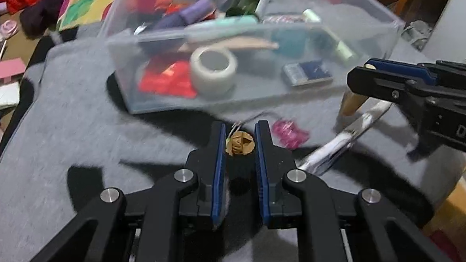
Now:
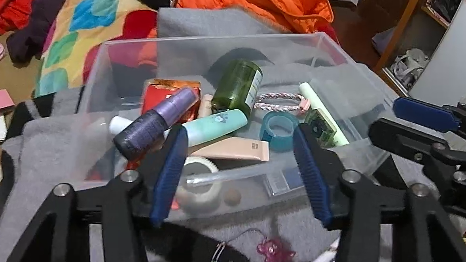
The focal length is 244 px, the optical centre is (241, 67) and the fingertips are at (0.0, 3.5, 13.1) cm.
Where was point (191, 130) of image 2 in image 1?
[209, 26]
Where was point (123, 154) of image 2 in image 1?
[147, 51]
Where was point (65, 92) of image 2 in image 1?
[89, 24]
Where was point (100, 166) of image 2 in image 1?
[122, 72]
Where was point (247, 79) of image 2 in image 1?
out of view
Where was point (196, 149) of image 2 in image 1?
[213, 42]
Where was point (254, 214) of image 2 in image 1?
[267, 102]
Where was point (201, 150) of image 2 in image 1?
[218, 43]
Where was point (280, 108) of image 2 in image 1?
[287, 21]
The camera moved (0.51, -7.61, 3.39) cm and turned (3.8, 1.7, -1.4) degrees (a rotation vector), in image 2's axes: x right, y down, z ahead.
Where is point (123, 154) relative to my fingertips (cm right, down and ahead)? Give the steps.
Match in image 1: (147, 51)
Lens distortion: too large to triangulate
Depth by eye: about 16.4 cm
Right of the camera: about -9.1 cm
Down from the camera: about 6.7 cm
From the fingertips = (right, down, depth) - fingertips = (-9.1, 6.7, 16.4) - (0.0, 3.5, 13.1) = (-9.1, 3.2, 3.3) cm
Between the fingers? no
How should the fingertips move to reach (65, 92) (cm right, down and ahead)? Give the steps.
Match in image 1: (89, 24)
Lens distortion: too large to triangulate
Depth by eye: about 24.4 cm
Right of the camera: about -21.9 cm
Down from the camera: about 3.2 cm
From the fingertips = (right, down, depth) - fingertips = (-21.9, 3.2, 24.4) - (0.0, 3.5, 13.1) = (-21.9, -0.3, 11.3) cm
Between the fingers? no
